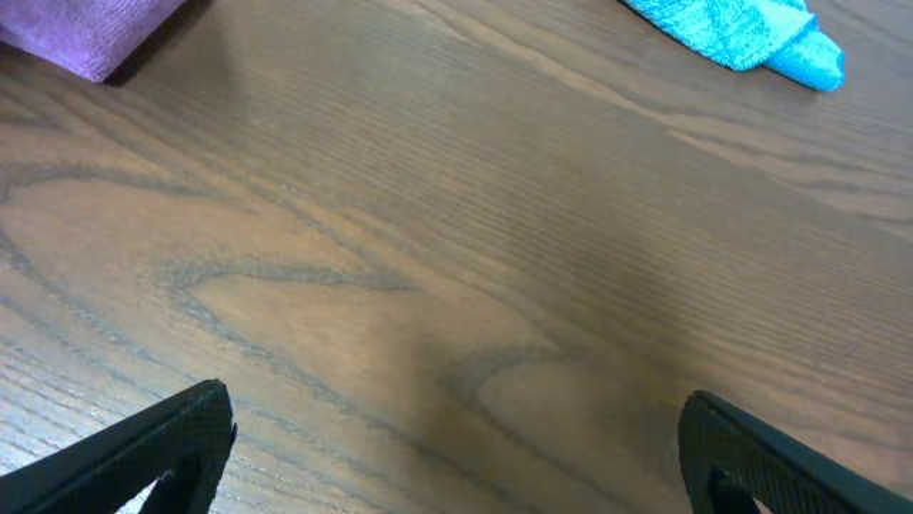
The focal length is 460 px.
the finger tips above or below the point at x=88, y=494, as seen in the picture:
above
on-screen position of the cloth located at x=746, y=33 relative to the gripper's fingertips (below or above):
above
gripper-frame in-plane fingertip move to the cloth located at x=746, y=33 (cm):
21.9 right and 8.0 up
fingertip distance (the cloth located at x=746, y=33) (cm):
39.0
